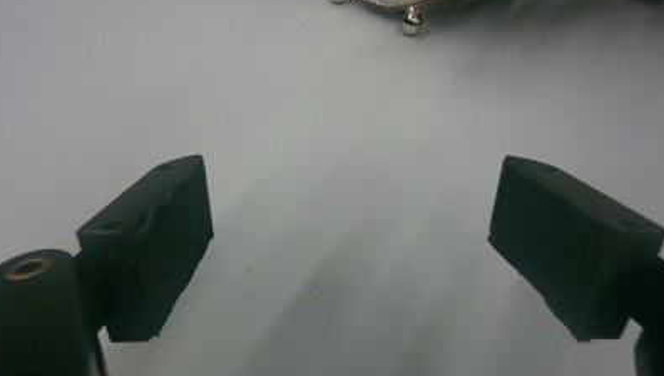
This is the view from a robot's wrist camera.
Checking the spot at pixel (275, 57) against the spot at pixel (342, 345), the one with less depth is the spot at pixel (342, 345).
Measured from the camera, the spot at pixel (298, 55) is twenty-one centimetres away.
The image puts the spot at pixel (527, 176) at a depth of nine centimetres.
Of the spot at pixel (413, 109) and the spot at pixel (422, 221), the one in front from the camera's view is the spot at pixel (422, 221).
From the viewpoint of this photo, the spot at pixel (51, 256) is six centimetres away.
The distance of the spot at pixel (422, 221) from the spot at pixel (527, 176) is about six centimetres.
